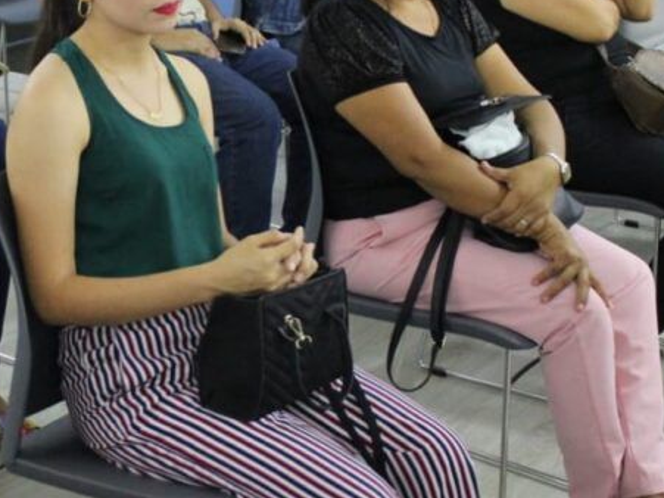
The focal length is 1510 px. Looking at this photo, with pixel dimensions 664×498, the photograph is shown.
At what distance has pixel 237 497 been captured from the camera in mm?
2038

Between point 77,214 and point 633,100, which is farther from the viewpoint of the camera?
point 633,100

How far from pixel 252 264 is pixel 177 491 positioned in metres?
0.34

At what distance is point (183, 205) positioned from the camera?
225cm

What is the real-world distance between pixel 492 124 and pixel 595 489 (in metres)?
0.68

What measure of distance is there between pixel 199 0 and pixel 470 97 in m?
1.72

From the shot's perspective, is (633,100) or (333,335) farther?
(633,100)

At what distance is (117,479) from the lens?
2066 mm

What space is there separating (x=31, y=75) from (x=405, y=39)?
2.68ft

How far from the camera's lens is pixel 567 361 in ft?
8.71

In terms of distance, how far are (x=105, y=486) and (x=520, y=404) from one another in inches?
64.4

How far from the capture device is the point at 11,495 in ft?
9.50

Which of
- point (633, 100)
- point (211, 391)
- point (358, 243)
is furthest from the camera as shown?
point (633, 100)

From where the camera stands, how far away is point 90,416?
7.07 ft

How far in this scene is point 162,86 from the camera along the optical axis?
7.71 ft

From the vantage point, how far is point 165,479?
81.7 inches

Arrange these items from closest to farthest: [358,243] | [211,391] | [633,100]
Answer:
[211,391], [358,243], [633,100]

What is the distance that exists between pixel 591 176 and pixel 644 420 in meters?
0.88

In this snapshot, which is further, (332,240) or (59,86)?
(332,240)

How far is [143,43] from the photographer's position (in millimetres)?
2330

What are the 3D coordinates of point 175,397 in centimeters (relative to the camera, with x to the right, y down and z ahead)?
(-22, 21, 216)

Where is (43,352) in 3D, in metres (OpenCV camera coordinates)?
(-0.42, 0.15, 2.19)

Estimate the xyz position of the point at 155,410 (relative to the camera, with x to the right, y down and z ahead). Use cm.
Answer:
(-25, 23, 213)
